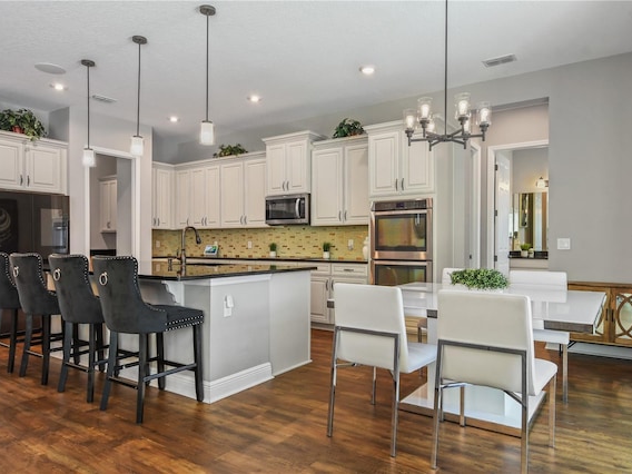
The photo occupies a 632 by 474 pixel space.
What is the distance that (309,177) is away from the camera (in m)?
5.93

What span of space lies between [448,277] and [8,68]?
15.9ft

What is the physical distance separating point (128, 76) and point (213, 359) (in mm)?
3360

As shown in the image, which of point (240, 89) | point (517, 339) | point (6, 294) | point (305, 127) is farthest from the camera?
point (305, 127)

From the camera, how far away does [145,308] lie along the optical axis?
2.79m

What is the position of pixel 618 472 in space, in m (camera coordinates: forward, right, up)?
(2.10, 1.42, -1.11)

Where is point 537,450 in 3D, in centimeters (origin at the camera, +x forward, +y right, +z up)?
(233, 116, -111)

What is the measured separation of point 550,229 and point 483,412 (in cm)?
262

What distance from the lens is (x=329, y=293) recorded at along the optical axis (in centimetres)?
557

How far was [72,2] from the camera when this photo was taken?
336cm

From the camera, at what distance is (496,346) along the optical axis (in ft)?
6.70

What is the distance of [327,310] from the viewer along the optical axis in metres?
5.58

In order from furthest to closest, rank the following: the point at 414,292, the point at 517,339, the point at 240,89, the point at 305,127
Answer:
the point at 305,127 → the point at 240,89 → the point at 414,292 → the point at 517,339

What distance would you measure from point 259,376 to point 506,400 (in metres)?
1.78

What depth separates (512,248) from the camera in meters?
7.68

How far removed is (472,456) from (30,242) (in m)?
5.32

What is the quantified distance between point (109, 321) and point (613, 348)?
4388 mm

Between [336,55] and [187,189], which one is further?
[187,189]

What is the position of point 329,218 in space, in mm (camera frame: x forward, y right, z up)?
(5823, 181, 239)

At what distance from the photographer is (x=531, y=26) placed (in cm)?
366

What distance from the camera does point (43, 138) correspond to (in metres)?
5.79

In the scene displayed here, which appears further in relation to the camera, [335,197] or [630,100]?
[335,197]

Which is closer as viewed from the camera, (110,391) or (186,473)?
(186,473)
